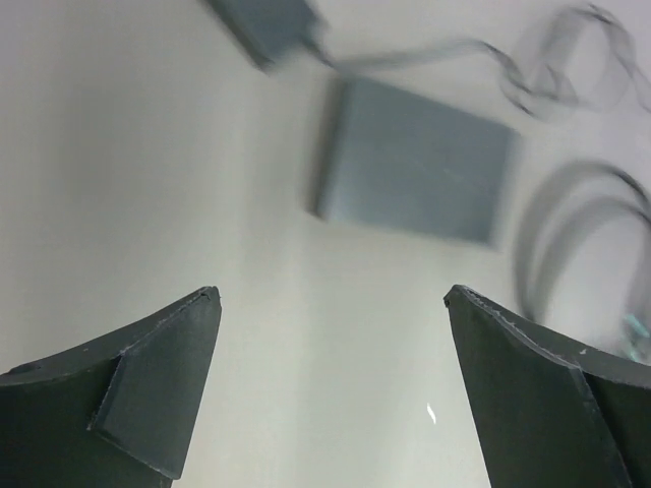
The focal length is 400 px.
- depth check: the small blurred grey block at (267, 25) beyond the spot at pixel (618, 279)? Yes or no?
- No.
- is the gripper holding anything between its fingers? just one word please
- no
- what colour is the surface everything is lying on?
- the surface is a pale off-white.
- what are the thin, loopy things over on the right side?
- some cables
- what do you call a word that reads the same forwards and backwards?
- a word that reads the same both ways is called a palindrome.
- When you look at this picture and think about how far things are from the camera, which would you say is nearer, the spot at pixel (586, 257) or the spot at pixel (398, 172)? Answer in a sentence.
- The spot at pixel (398, 172) is nearer.
